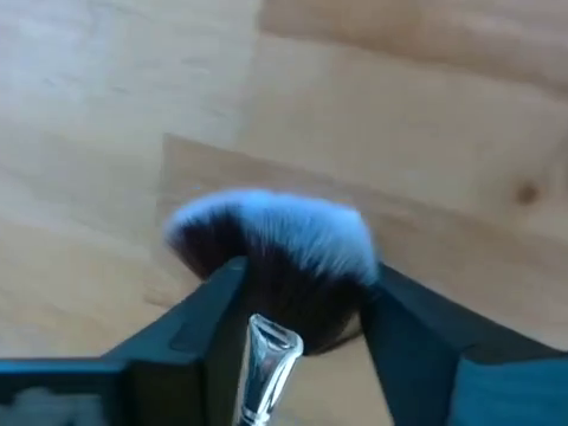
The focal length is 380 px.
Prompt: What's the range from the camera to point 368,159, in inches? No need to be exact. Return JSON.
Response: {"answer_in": 4}

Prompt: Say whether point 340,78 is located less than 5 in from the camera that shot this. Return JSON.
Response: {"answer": true}

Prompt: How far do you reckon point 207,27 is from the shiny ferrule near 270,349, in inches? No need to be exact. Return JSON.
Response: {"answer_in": 3}

